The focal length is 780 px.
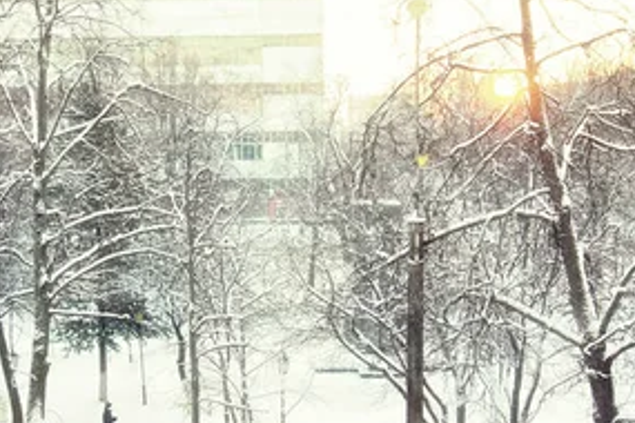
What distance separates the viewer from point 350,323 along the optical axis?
17511 millimetres

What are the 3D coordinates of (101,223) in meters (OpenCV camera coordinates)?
(-6.80, 0.39, 24.27)

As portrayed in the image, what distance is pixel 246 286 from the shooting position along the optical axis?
20.9 metres

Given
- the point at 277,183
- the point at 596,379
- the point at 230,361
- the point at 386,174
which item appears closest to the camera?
the point at 596,379

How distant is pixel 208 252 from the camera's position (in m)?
15.9

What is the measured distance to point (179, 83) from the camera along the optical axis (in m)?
32.9

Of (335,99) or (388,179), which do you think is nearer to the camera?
(388,179)

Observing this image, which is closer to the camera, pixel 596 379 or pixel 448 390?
pixel 596 379

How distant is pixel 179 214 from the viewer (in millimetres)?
14094

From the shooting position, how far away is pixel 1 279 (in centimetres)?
2746

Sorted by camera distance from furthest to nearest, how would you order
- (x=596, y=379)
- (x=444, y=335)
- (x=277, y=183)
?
(x=277, y=183) → (x=444, y=335) → (x=596, y=379)

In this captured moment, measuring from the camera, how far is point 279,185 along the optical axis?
3945 centimetres

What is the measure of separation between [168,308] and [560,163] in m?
18.7

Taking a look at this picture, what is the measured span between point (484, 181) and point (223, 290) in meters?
6.42

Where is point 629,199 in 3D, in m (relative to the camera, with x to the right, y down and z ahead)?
(8.34, -0.28, 21.63)

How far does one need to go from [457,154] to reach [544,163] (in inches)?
37.1

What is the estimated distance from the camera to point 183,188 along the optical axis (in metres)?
14.9

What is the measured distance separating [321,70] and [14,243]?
25.8 meters

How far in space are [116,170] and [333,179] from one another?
22.1 feet

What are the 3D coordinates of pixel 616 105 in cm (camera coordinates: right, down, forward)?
(329, -115, 904)

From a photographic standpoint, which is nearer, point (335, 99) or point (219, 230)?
point (219, 230)

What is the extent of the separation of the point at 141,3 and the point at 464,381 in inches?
1221

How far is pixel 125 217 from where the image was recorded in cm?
2220
